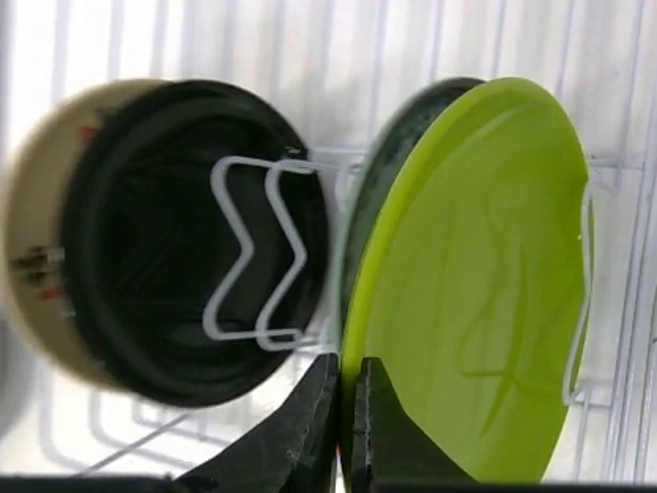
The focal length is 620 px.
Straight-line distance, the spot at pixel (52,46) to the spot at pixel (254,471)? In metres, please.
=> 0.444 m
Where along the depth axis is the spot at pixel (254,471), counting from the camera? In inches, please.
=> 3.1 in
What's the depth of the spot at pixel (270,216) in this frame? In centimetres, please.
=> 31.5 cm
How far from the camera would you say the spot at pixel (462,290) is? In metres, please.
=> 0.193 m
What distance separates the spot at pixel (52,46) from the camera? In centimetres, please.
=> 45.0 cm
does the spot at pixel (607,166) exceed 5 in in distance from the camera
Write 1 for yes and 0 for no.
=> 1
